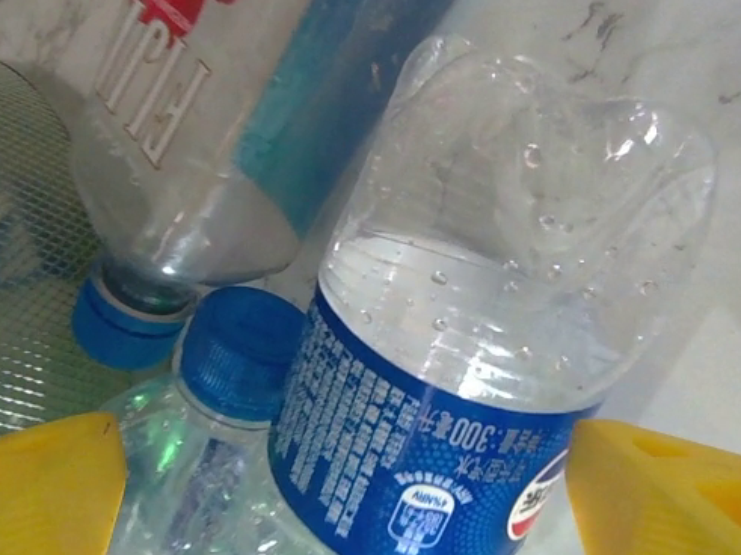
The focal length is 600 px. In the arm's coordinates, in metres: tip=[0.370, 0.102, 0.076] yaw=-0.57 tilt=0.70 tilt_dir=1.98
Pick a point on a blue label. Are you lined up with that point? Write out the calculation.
Blue label: pixel (441, 445)
Going straight down, the gripper lands at: (359, 439)
Gap right in the image ≈ 0.013 m
Gap up in the image ≈ 0.002 m
Image right, in the arm's axes = (cos(yaw), sin(yaw)) = (cos(-0.57), sin(-0.57)) = (0.842, -0.540)
Image up, in the arm's axes = (-sin(yaw), cos(yaw)) = (0.540, 0.842)
Move = gap right × image right + gap up × image up = 0.013 × (0.842, -0.540) + 0.002 × (0.540, 0.842) = (0.012, -0.005) m
Target = tip + move = (0.370, 0.102) + (0.012, -0.005) = (0.382, 0.097) m
Length of the move = √(0.012² + (-0.005)²) = 0.013 m
Lined up (within 0.02 m)? 0.013 < 0.02, so yes
